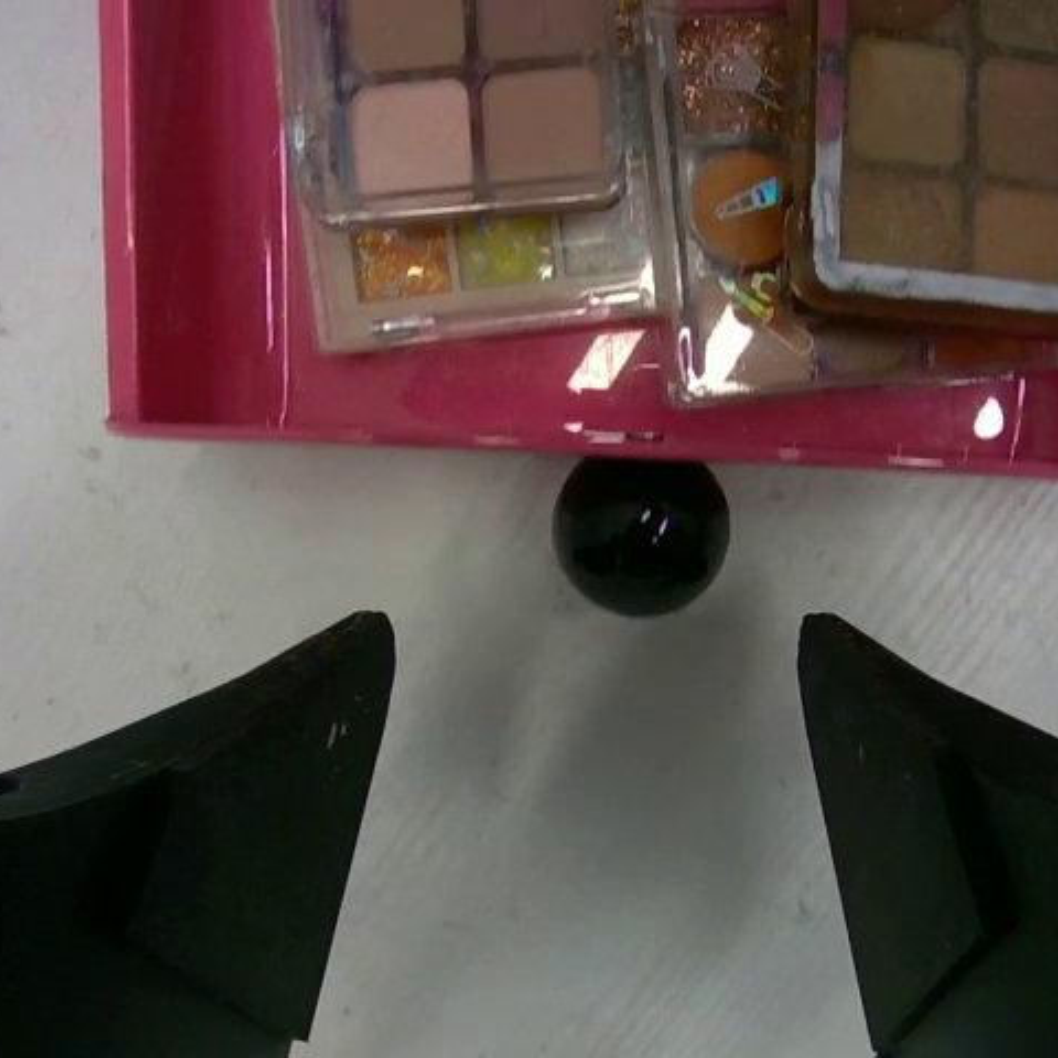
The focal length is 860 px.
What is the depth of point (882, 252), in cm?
12.5
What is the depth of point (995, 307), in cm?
12.6
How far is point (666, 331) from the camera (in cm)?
14.6
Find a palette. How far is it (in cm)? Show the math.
Pixel: (439, 109)
Endpoints: (288, 115), (618, 97)
Size in pixels = √((618 - 288)² + (115 - 97)²) = 330 px
Real size ≈ 5.2 cm
Distance from the camera = focal length × real size / size in pixels = 860 × 5.2 / 330 = 13.6 cm
